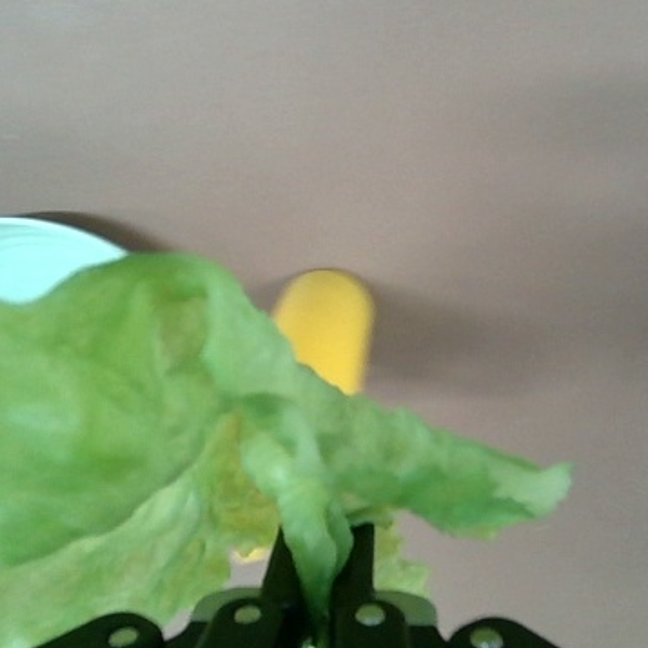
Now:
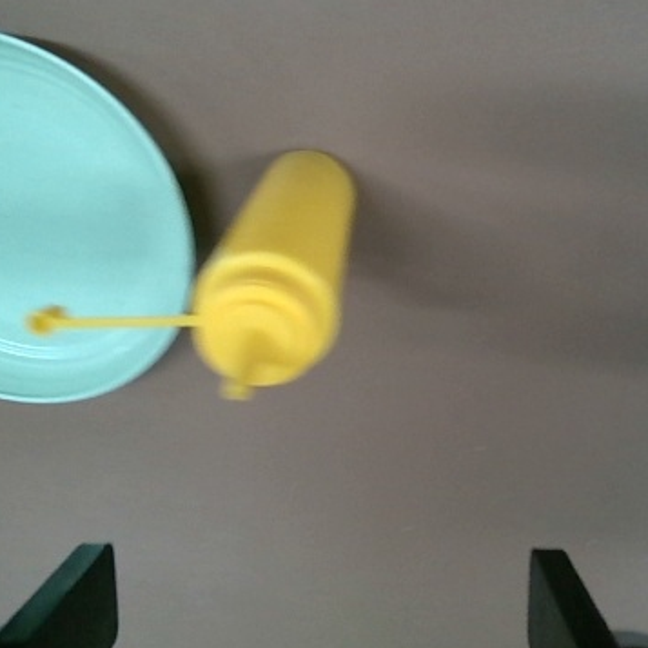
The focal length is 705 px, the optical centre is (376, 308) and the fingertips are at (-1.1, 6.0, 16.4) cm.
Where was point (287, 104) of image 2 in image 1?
[293, 230]
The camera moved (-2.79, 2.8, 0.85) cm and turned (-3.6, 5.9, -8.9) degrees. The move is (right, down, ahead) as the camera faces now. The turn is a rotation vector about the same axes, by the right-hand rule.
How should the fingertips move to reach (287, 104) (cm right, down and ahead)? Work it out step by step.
Same point in image 1: (293, 230)
Lens distortion: small
With the camera's turn undone = (293, 230) rotated by (3.6, -5.9, 8.9) degrees = (234, 165)
Shift in y = 165 − 104 = 61 px
Pixels from centre = 165 − 308 = -143 px
Depth = (focal length × move down − pixels from centre × move ahead) / shift = (705 × 2.8 − (-143) × 0.85) / 61 = (1974 − (-121.55)) / 61 = 2095.55 / 61 = 34.4 cm
Right of the camera = (x − centre x) × depth / focal length = (287 − 376) × 34.4 / 705 = -4.3 cm
Down from the camera = (y − centre y) × depth / focal length = (104 − 308) × 34.4 / 705 = -10.0 cm
Offset = (right, down, depth) − fingertips = (-4.3, -10.0, 34.4) − (-1.1, 6.0, 16.4) = (-3.2, -16.0, 18.0) cm
Between the fingers? no
